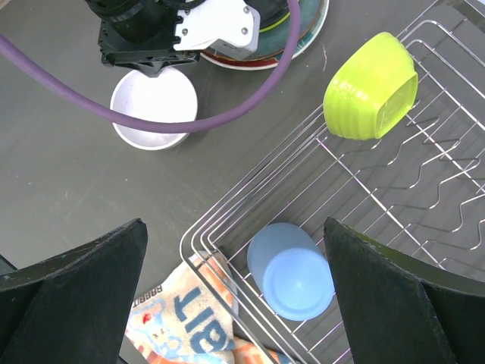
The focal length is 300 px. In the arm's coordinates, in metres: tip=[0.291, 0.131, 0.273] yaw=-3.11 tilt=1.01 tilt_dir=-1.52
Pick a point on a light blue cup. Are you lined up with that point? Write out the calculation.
Light blue cup: pixel (289, 267)
Going straight down, the gripper lands at: (241, 225)
Gap right in the image ≈ 0.042 m
Gap up in the image ≈ -0.034 m
Image right, in the arm's axes = (cos(yaw), sin(yaw)) = (cos(-3.11), sin(-3.11)) = (-1.000, -0.032)
Image up, in the arm's axes = (-sin(yaw), cos(yaw)) = (0.032, -1.000)
Move = gap right * image right + gap up * image up = 0.042 * (-1.000, -0.032) + (-0.034) * (0.032, -1.000) = (-0.043, 0.033) m
Goal = tip + move = (0.291, 0.131) + (-0.043, 0.033) = (0.248, 0.164) m
Length of the move = sqrt((-0.043)^2 + 0.033^2) = 0.054 m
Lined up (within 0.02 m)? 0.054 >= 0.02, so no
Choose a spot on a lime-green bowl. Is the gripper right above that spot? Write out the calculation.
Lime-green bowl: pixel (371, 92)
Going straight down, the gripper lands at: (241, 225)
Gap right in the image ≈ 0.122 m
Gap up in the image ≈ 0.122 m
Image right, in the arm's axes = (cos(yaw), sin(yaw)) = (cos(-3.11), sin(-3.11)) = (-1.000, -0.032)
Image up, in the arm's axes = (-sin(yaw), cos(yaw)) = (0.032, -1.000)
Move = gap right * image right + gap up * image up = 0.122 * (-1.000, -0.032) + 0.122 * (0.032, -1.000) = (-0.118, -0.126) m
Goal = tip + move = (0.291, 0.131) + (-0.118, -0.126) = (0.173, 0.005) m
Length of the move = sqrt((-0.118)^2 + (-0.126)^2) = 0.173 m
Lined up (within 0.02 m)? 0.173 >= 0.02, so no
